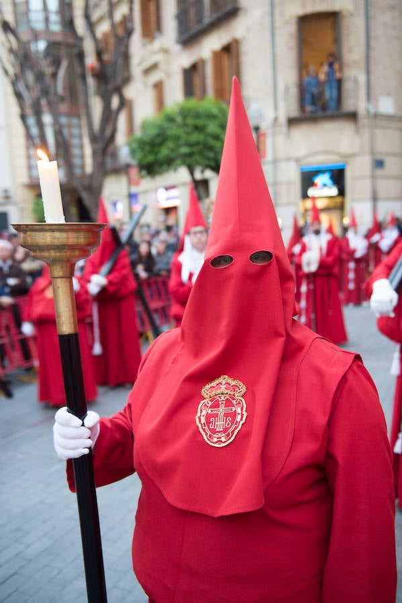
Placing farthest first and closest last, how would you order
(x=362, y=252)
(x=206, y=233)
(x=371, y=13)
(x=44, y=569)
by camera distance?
(x=371, y=13) → (x=362, y=252) → (x=206, y=233) → (x=44, y=569)

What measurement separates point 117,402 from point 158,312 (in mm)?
3871

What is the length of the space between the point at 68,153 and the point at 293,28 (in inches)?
397

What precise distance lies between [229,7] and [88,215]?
16394 millimetres

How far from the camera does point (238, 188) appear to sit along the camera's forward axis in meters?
1.51

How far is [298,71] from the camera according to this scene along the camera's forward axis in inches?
693

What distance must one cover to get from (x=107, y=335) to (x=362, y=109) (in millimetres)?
14688

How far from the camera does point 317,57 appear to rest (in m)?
18.9

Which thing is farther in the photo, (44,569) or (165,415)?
(44,569)

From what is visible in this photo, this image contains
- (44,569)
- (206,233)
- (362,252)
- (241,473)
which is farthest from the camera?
(362,252)

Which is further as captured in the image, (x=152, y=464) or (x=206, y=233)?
(x=206, y=233)

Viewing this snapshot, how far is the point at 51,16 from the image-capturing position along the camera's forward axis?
1096 inches

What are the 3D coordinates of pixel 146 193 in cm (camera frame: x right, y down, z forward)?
(-280, -558, 2484)

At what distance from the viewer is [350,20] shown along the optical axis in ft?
55.6

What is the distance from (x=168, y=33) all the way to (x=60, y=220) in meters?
24.6

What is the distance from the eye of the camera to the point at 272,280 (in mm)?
1456

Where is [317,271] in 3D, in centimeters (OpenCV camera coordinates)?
(195, -51, 810)

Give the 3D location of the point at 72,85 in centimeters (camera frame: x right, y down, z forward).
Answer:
(-782, -1321, 2944)

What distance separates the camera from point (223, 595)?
1.41 meters

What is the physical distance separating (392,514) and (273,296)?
2.38ft

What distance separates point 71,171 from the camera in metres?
12.8

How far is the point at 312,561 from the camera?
4.75ft

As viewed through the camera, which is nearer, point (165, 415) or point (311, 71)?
point (165, 415)
